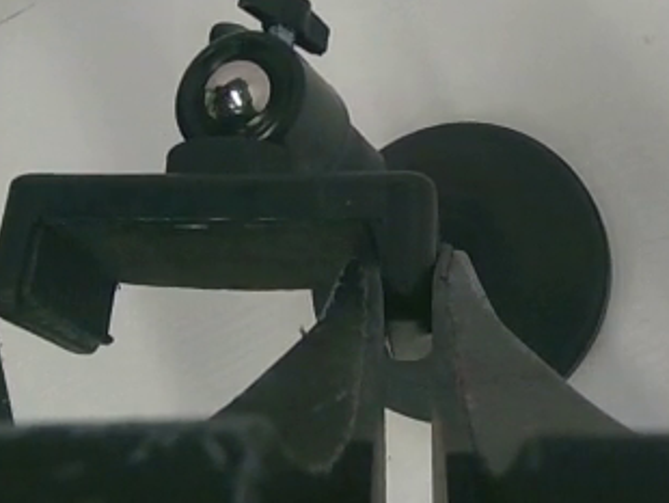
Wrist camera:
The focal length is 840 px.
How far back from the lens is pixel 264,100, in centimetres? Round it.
15 centimetres
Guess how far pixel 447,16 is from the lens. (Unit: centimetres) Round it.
34 centimetres
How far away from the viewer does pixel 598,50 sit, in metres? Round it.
0.31 metres
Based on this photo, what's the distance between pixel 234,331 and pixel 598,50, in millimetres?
182 millimetres
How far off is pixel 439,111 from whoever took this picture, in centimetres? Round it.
33 centimetres
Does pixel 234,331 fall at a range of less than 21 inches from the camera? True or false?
true
